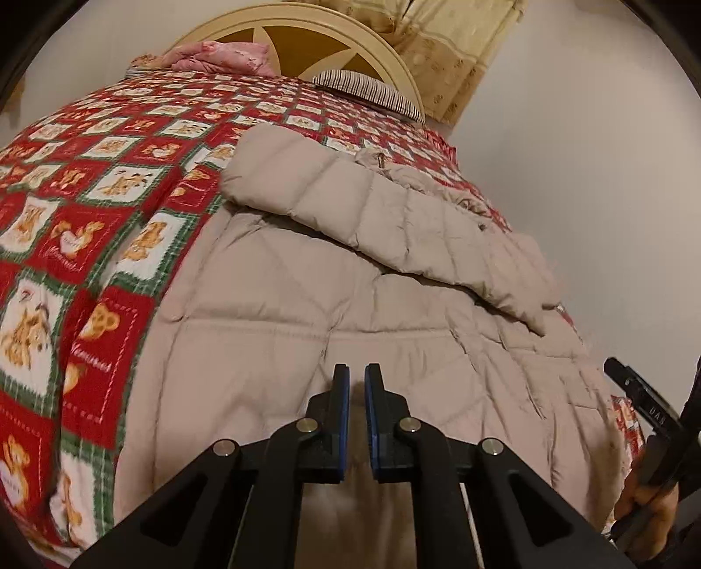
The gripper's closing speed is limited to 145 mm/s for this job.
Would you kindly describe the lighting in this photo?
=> Dim, warm indoor light
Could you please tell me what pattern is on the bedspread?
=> Patchwork squares with teddy bears
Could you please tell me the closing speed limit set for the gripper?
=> The gripper's closing speed is limited to 145 mm/s.
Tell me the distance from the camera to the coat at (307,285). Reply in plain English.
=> About 15.6 cm.
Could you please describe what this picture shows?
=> A beige quilted garment lies partly folded on a bed with a red, white and green cover, with two black gripper fingers in the foreground and a hand holding a black device at the right.
